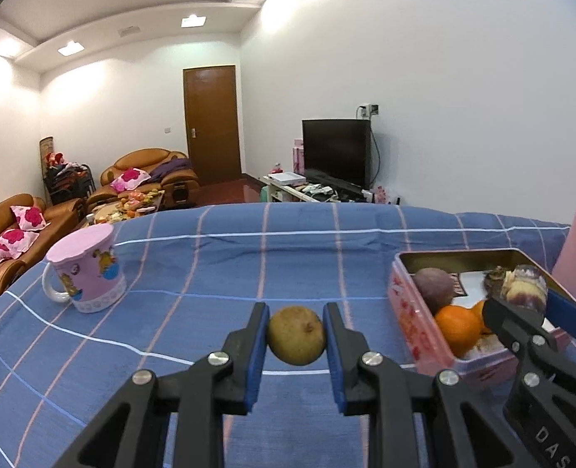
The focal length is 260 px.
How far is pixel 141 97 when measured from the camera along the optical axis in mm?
3159

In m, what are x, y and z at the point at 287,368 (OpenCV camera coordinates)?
(-0.001, 0.105, 0.181)

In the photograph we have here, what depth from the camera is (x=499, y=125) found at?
766mm

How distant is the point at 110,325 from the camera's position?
217mm

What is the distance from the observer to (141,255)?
33.0 cm

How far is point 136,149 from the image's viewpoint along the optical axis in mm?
3412

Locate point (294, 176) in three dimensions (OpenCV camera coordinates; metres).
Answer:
(0.053, -0.508, 2.212)

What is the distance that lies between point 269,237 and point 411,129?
133.7 centimetres

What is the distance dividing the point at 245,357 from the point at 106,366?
0.616 feet

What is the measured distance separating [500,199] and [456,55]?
750 millimetres

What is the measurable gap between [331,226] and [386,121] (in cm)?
142.5

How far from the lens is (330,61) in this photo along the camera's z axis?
172.2 cm

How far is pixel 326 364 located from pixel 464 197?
1.25 meters

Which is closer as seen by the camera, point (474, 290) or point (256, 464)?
point (256, 464)

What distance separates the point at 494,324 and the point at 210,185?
4.43 meters

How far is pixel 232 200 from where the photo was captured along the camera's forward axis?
3.36m

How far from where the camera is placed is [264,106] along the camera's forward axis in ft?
10.21

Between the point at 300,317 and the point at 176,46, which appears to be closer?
the point at 300,317

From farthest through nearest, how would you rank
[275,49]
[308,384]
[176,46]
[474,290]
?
1. [176,46]
2. [275,49]
3. [474,290]
4. [308,384]

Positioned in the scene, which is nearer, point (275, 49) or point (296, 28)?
point (296, 28)

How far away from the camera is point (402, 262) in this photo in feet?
0.83

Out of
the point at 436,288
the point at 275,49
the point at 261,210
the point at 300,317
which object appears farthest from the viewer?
the point at 275,49

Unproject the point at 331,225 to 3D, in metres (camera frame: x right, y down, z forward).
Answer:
(0.054, -0.010, 0.314)
